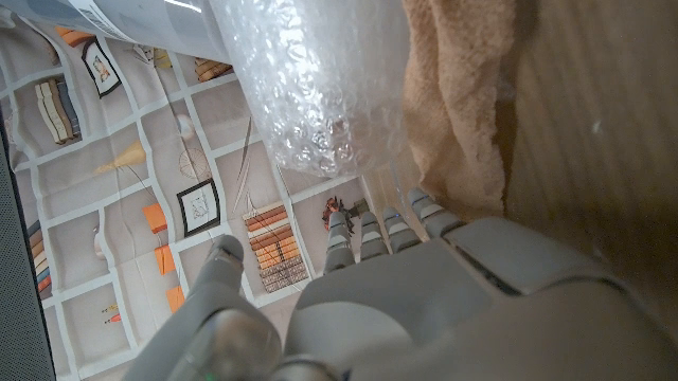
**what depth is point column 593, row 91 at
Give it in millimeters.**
Around 68 mm.

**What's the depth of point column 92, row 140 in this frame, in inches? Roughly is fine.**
Around 24 in.

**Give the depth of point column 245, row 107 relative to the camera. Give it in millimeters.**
Looks like 597 mm.

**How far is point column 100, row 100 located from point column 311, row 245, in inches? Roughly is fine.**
About 26 in apart.

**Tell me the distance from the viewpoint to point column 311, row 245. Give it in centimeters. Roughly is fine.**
It's 58 cm away.

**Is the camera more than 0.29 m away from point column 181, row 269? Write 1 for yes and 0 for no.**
1

